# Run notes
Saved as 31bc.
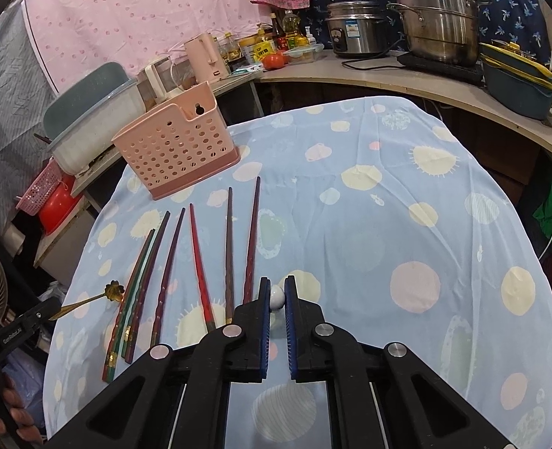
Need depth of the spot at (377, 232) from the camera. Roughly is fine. about 215 mm
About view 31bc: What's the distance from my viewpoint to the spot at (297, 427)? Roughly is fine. about 121 mm
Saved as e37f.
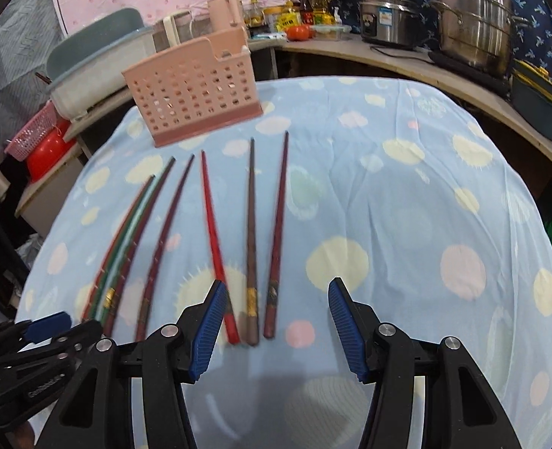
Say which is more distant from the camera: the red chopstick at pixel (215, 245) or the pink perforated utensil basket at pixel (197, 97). the pink perforated utensil basket
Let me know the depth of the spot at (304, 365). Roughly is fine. about 124 mm
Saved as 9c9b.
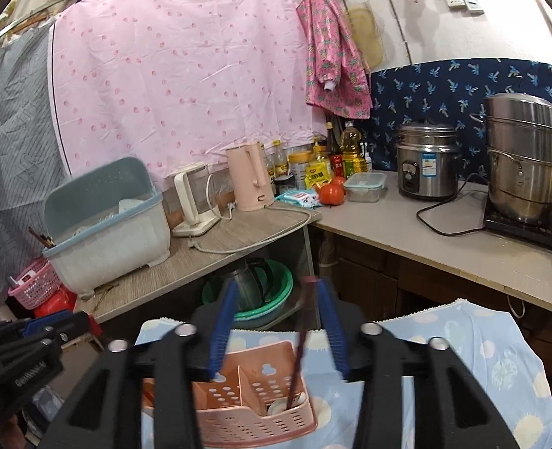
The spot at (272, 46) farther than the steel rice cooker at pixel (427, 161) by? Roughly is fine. about 279 mm
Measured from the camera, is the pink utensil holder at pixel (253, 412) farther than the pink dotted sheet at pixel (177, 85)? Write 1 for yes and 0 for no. 0
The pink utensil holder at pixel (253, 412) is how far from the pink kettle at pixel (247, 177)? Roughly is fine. about 740 mm
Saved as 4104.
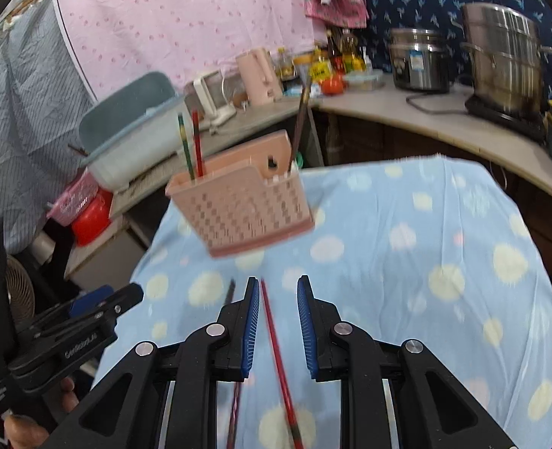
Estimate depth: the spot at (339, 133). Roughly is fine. about 923 mm
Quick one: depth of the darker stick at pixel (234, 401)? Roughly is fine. about 206 mm
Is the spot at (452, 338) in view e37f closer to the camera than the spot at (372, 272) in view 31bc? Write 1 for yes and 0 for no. 1
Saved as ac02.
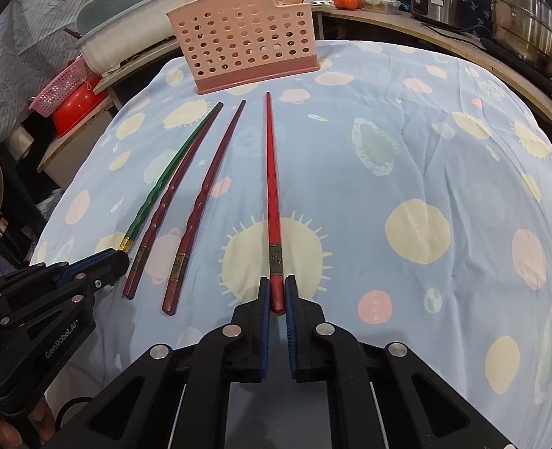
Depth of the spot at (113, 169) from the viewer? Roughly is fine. about 230 mm
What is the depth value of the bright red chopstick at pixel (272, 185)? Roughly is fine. about 164 mm
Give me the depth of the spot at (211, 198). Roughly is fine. about 172 mm
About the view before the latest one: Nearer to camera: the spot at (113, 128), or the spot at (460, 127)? the spot at (460, 127)
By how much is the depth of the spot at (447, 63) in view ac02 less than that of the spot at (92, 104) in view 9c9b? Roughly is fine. 309 mm
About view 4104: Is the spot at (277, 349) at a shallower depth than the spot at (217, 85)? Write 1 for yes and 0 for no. 1
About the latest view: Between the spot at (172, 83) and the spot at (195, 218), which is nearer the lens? the spot at (195, 218)
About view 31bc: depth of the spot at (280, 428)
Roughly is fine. about 122 mm
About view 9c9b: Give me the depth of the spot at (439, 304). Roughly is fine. about 515 mm
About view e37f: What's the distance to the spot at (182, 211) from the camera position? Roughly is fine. about 224 mm
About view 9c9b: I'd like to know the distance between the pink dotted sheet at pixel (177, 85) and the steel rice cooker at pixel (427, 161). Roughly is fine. about 911 mm
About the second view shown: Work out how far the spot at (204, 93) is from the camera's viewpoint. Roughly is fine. about 289 mm
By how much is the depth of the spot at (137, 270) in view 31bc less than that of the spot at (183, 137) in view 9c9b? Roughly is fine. 504 mm
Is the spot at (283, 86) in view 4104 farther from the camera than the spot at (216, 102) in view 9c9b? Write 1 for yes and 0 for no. 1
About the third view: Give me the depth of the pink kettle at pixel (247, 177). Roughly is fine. about 814 mm
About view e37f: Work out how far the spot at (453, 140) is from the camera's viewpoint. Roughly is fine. about 228 mm
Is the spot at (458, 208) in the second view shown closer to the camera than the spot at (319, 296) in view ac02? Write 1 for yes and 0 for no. 0
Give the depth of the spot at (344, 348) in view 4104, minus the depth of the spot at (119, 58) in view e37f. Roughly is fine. -389 mm
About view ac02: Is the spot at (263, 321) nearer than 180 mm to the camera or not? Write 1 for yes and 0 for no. 1
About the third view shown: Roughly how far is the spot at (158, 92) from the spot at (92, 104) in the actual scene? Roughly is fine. about 253 mm
